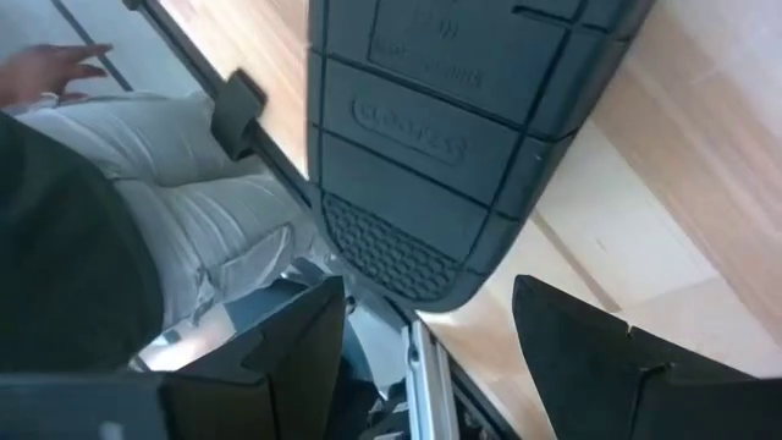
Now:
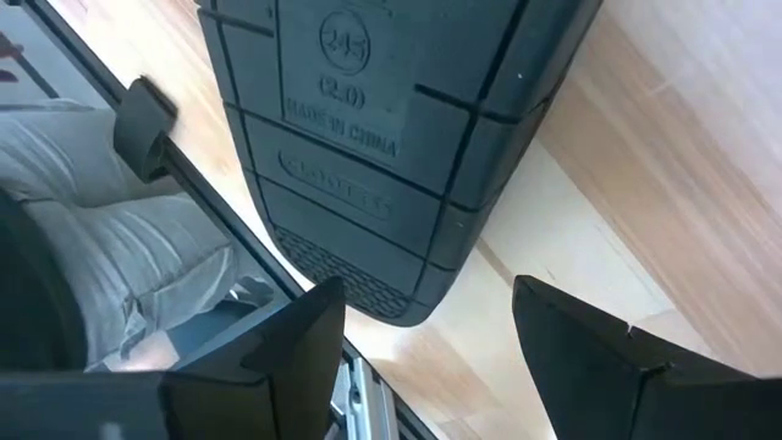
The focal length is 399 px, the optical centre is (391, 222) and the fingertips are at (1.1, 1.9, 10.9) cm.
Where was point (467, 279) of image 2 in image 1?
[521, 245]
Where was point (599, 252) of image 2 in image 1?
[647, 224]
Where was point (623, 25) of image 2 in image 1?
[676, 18]
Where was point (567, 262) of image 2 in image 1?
[616, 232]
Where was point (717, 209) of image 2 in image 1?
[764, 186]
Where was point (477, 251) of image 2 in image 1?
[531, 221]
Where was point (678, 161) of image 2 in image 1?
[728, 142]
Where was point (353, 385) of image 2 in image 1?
[412, 345]
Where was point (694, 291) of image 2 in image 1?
[738, 261]
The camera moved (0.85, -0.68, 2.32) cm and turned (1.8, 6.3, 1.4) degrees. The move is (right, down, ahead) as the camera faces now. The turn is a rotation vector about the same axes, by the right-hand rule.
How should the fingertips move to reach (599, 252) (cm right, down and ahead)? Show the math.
Match in image 1: (647, 224)
Lens distortion: small
With the camera's turn undone = (647, 224) rotated by (-1.8, -6.3, -1.4) degrees = (589, 231)
Parallax in y = 231 − 252 = -21 px
Pixels from centre = 231 − 222 = 9 px
Depth = (focal length × move down − pixels from centre × move ahead) ÷ parallax = (399 × (-0.68) − 9 × 2.32) ÷ (-21) = (-271.32 − 20.88) ÷ (-21) = -292.2 ÷ (-21) = 13.9 cm
Right of the camera = (x − centre x) × depth ÷ focal length = (599 − 391) × 13.9 ÷ 399 = 7.2 cm
Down from the camera = (y − centre y) × depth ÷ focal length = (252 − 222) × 13.9 ÷ 399 = 1.0 cm
Offset = (right, down, depth) − fingertips = (7.2, 1.0, 13.9) − (1.1, 1.9, 10.9) = (6.1, -0.9, 3.0) cm
Between the fingers? no
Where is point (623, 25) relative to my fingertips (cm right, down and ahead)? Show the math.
Match in image 1: (676, 18)
Lens distortion: small
With the camera's turn undone = (676, 18) rotated by (-1.8, -6.3, -1.4) degrees = (606, 41)
Parallax in x = 606 − 623 = -17 px
Pixels from centre = 606 − 391 = 215 px
Depth = (focal length × move right − pixels from centre × move ahead) ÷ parallax = (399 × 0.85 − 215 × 2.32) ÷ (-17) = (339.15 − 498.8) ÷ (-17) = -159.65 ÷ (-17) = 9.4 cm
Right of the camera = (x − centre x) × depth ÷ focal length = (623 − 391) × 9.4 ÷ 399 = 5.5 cm
Down from the camera = (y − centre y) × depth ÷ focal length = (25 − 222) × 9.4 ÷ 399 = -4.6 cm
Offset = (right, down, depth) − fingertips = (5.5, -4.6, 9.4) − (1.1, 1.9, 10.9) = (4.4, -6.5, -1.5) cm
Between the fingers? no
